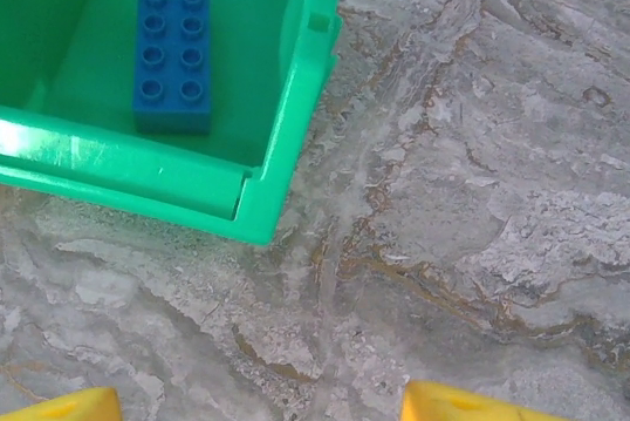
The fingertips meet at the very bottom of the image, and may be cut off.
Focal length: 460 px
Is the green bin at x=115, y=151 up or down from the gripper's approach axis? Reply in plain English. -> Move the gripper up.
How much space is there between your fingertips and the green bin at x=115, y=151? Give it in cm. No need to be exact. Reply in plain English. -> The gap is 10 centimeters.
